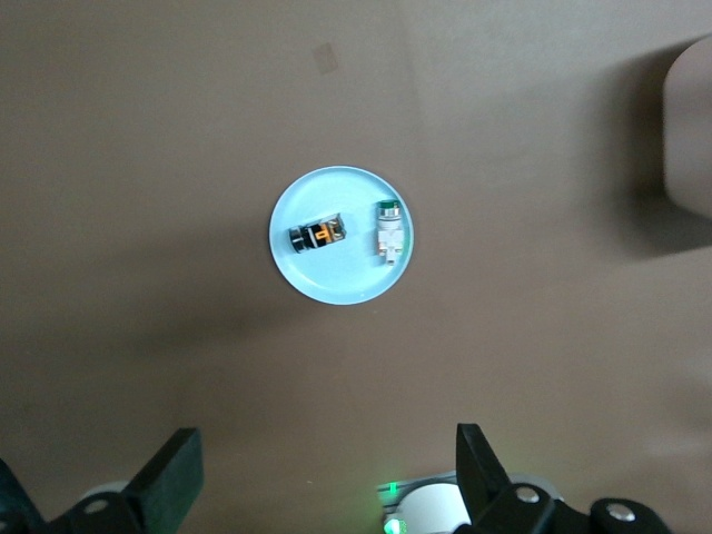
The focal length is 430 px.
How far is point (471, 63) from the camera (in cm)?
50.4
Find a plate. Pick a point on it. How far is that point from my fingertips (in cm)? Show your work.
Where the fingertips would meet: pixel (332, 434), depth ≈ 16.4 cm
Plate: pixel (334, 280), depth ≈ 59.4 cm
Forward = object depth - fingertip depth = 59.4 - 16.4 = 43.0 cm
Right of the fingertips ≈ -2.5 cm
Down from the fingertips ≈ -4.9 cm
Distance = √(forward² + right² + down²) = √(43.0² + (-2.5)² + (-4.9)²) = 43.4 cm
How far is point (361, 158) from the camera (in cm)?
54.2
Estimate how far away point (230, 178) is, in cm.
55.2
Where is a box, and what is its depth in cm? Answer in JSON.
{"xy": [692, 122], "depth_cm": 44.8}
